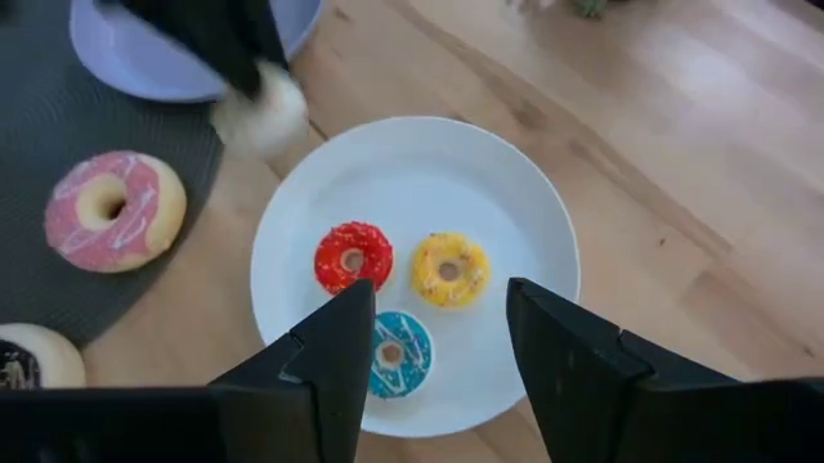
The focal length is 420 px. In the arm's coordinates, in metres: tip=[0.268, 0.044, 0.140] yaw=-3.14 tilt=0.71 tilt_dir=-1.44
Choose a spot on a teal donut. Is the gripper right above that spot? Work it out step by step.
Teal donut: pixel (392, 353)
Spot straight below the gripper: (455, 348)
Gap right in the picture ≈ -0.036 m
Gap up in the picture ≈ -0.004 m
Picture right, in the arm's axes = (cos(yaw), sin(yaw)) = (cos(-3.14), sin(-3.14)) = (-1.000, -0.002)
Picture up, in the arm's axes = (-sin(yaw), cos(yaw)) = (0.002, -1.000)
Move = gap right × picture right + gap up × picture up = -0.036 × (-1.000, -0.002) + (-0.004) × (0.002, -1.000) = (0.036, 0.004) m
New position = tip + move = (0.268, 0.044) + (0.036, 0.004) = (0.304, 0.048) m
Length of the move = √(0.036² + 0.004²) = 0.036 m
Lined up (within 0.02 m)? 0.036 ≥ 0.02, so no
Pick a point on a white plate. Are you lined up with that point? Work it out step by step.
White plate: pixel (303, 220)
Spot straight below the gripper: (455, 348)
Gap right in the picture ≈ -0.097 m
Gap up in the picture ≈ 0.081 m
Picture right, in the arm's axes = (cos(yaw), sin(yaw)) = (cos(-3.14), sin(-3.14)) = (-1.000, -0.002)
Picture up, in the arm's axes = (-sin(yaw), cos(yaw)) = (0.002, -1.000)
Move = gap right × picture right + gap up × picture up = -0.097 × (-1.000, -0.002) + 0.081 × (0.002, -1.000) = (0.097, -0.081) m
New position = tip + move = (0.268, 0.044) + (0.097, -0.081) = (0.365, -0.037) m
Length of the move = √(0.097² + (-0.081)²) = 0.126 m
Lined up (within 0.02 m)? 0.126 ≥ 0.02, so no
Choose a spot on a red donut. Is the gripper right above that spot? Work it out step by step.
Red donut: pixel (353, 255)
Spot straight below the gripper: (455, 348)
Gap right in the picture ≈ -0.060 m
Gap up in the picture ≈ 0.054 m
Picture right, in the arm's axes = (cos(yaw), sin(yaw)) = (cos(-3.14), sin(-3.14)) = (-1.000, -0.002)
Picture up, in the arm's axes = (-sin(yaw), cos(yaw)) = (0.002, -1.000)
Move = gap right × picture right + gap up × picture up = -0.060 × (-1.000, -0.002) + 0.054 × (0.002, -1.000) = (0.060, -0.054) m
New position = tip + move = (0.268, 0.044) + (0.060, -0.054) = (0.328, -0.010) m
Length of the move = √(0.060² + (-0.054)²) = 0.081 m
Lined up (within 0.02 m)? 0.081 ≥ 0.02, so no
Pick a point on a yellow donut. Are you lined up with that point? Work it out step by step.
Yellow donut: pixel (448, 269)
Spot straight below the gripper: (455, 348)
Gap right in the picture ≈ -0.003 m
Gap up in the picture ≈ 0.044 m
Picture right, in the arm's axes = (cos(yaw), sin(yaw)) = (cos(-3.14), sin(-3.14)) = (-1.000, -0.002)
Picture up, in the arm's axes = (-sin(yaw), cos(yaw)) = (0.002, -1.000)
Move = gap right × picture right + gap up × picture up = -0.003 × (-1.000, -0.002) + 0.044 × (0.002, -1.000) = (0.003, -0.044) m
New position = tip + move = (0.268, 0.044) + (0.003, -0.044) = (0.271, 0.000) m
Length of the move = √(0.003² + (-0.044)²) = 0.044 m
Lined up (within 0.02 m)? 0.044 ≥ 0.02, so no
